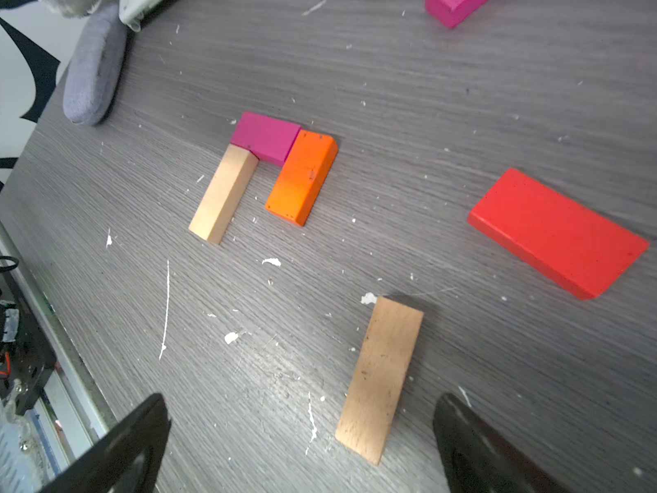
the loose tan bar near column 381, row 381 depth: 144 millimetres
measured depth of pixel column 541, row 270: 143 millimetres
nearer item, the table near column 481, row 107 vs pixel column 246, row 180: The table near column 481, row 107
closer: pixel column 40, row 296 or pixel column 215, row 340: Pixel column 215, row 340
pixel column 198, row 307 observed depth: 213 millimetres
